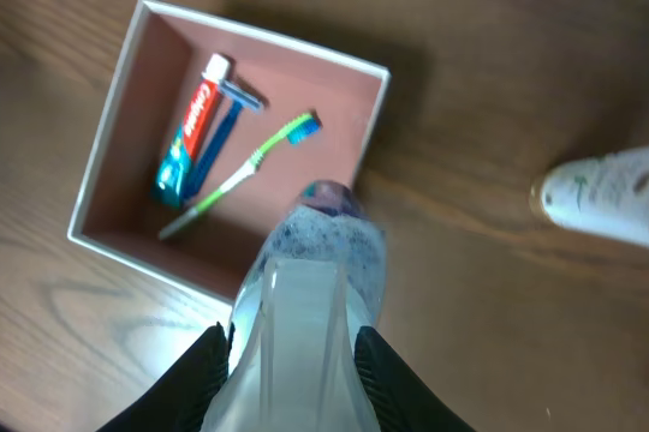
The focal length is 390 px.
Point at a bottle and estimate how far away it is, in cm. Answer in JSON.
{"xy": [608, 197], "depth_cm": 21.7}
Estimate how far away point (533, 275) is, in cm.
32.5
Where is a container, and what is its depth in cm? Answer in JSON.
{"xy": [307, 77], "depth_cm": 33.5}
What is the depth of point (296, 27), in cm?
35.4
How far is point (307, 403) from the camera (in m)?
0.075
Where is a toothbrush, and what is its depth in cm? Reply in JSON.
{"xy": [301, 127], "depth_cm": 34.8}
